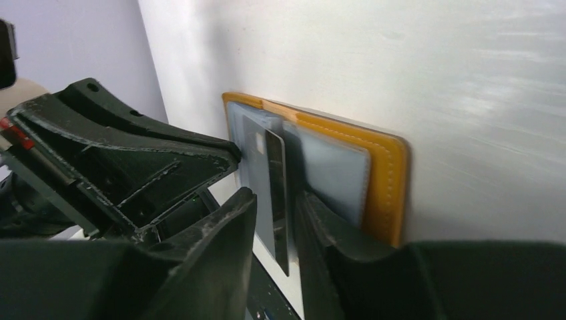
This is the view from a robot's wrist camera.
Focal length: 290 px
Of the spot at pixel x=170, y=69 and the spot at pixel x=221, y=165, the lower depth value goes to the spot at pixel x=221, y=165.
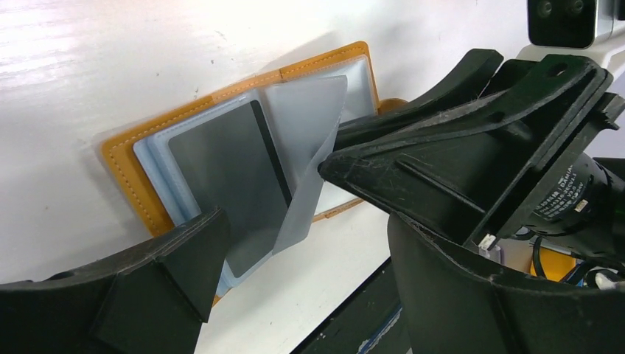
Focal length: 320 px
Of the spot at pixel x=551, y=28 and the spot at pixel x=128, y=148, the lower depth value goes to the spot at pixel x=128, y=148.
